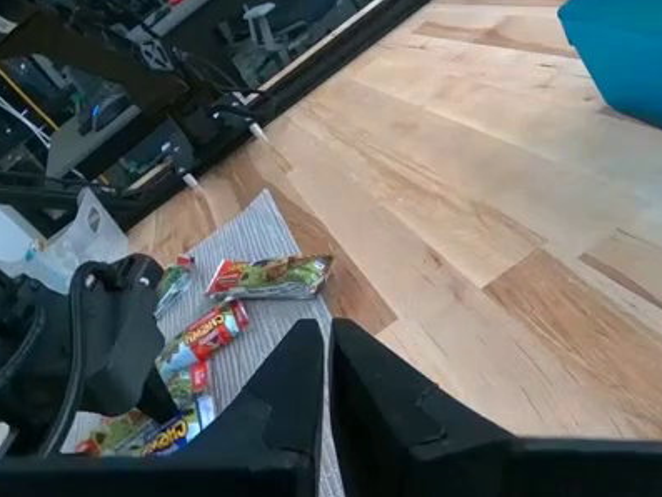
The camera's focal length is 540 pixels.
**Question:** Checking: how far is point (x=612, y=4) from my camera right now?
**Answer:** 33.9 centimetres.

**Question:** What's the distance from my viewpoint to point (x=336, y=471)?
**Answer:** 25.2 centimetres.

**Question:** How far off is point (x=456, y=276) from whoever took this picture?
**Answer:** 31.2 centimetres.

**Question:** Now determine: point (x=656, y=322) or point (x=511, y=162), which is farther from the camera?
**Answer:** Point (x=511, y=162).

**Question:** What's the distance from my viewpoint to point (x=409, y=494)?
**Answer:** 6.0 centimetres.

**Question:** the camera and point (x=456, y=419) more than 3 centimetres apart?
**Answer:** Yes.

